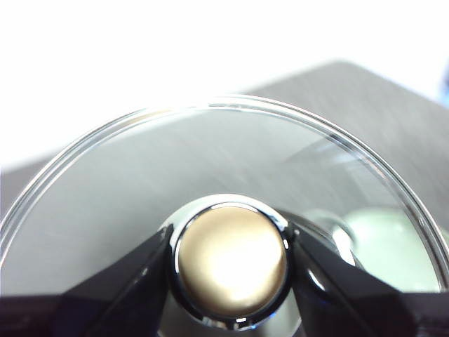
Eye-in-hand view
Not the length, the width: how wide is the round knob? Use a full sentence.
The span of the round knob from edge to edge is 0.035 m.

Depth estimate for the round knob, please. Use a full sentence.
The round knob appears at a camera distance of 0.100 m.

